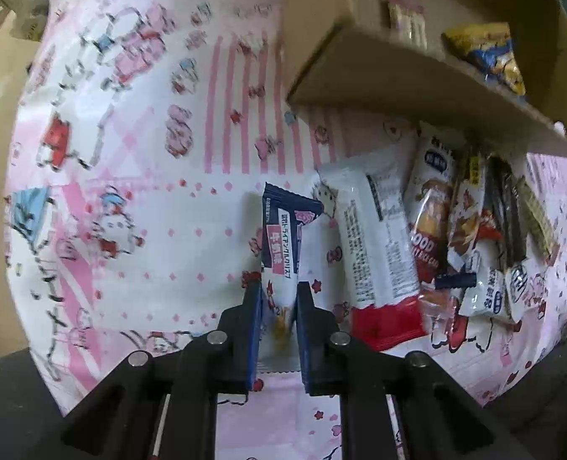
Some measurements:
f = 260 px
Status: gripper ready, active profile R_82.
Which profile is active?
The active profile is R_82.
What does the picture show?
A black gripper is over a slim dark blue and white packet on a pink and white cartoon-print cloth, with other packets and a cardboard box nearby.
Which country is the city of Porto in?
Portugal
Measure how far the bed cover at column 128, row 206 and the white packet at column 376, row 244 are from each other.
about 12.9 cm
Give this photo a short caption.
Gripper and packets on patterned cloth
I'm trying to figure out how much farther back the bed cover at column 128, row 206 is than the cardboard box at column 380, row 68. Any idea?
about 4.7 cm
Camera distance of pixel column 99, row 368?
about 11.0 cm
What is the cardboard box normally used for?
Storing or carrying things
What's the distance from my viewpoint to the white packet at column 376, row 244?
about 12.0 cm
